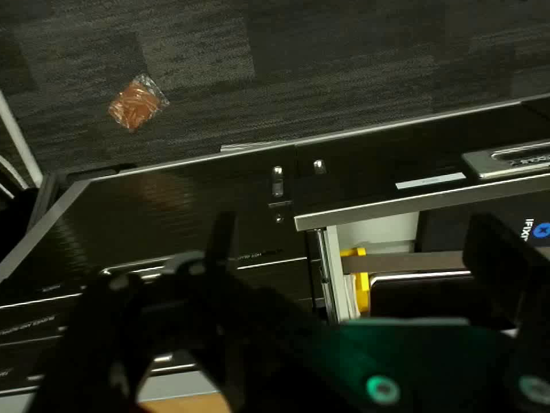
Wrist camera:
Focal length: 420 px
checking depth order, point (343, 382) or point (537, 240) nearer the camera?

point (343, 382)

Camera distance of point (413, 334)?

approx. 3.6 in

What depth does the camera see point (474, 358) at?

approx. 3.3 in

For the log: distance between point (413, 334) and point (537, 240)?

approx. 19.6 in

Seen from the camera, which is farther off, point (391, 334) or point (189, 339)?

point (189, 339)

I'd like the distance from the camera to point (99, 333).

approx. 3.5 in

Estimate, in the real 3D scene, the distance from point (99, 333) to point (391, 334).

approx. 2.5 in

